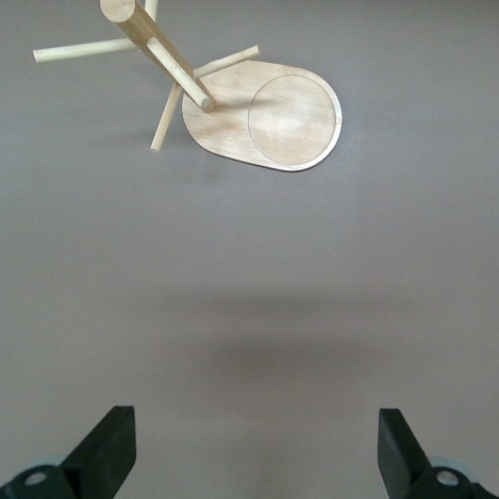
fingertip line-up move for the wooden stick seen at 118,45 ... Left 12.6 cm / up 22.3 cm
the wooden stick seen at 118,45 forward offset from fingertips along the tool axis ... 19.2 cm
